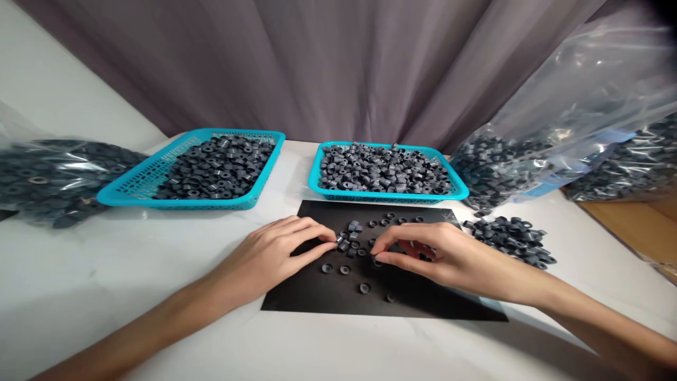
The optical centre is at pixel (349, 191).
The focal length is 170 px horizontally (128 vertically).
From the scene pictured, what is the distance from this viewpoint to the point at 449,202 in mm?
355

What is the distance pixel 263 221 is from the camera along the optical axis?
0.288m

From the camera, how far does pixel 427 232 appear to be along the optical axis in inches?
6.19

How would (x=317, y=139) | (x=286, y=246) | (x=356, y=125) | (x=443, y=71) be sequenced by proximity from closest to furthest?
(x=286, y=246), (x=443, y=71), (x=356, y=125), (x=317, y=139)

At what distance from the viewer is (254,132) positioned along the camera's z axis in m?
0.405

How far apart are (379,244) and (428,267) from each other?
53 mm

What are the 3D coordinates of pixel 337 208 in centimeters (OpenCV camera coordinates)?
(-2.4, 4.4, 32.3)

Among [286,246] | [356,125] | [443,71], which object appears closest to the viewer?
[286,246]

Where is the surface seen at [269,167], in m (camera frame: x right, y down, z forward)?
(-0.146, -0.056, 0.301)

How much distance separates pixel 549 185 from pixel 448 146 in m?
0.257

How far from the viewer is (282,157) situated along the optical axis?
42.2cm

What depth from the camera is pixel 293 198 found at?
0.325 meters

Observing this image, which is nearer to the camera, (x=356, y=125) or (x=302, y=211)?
(x=302, y=211)

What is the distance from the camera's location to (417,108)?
0.376 metres

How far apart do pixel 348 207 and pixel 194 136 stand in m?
0.405

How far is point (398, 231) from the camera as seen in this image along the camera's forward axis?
0.175 m

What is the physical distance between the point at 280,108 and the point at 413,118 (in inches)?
12.63

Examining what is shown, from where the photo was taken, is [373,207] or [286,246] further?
[373,207]

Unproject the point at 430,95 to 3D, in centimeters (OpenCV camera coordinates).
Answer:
(16.3, -26.2, 34.6)

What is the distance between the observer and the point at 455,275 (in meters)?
0.146

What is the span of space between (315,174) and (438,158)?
28.2cm

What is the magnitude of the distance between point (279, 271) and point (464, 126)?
1.789 feet

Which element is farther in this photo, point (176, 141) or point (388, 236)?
point (176, 141)
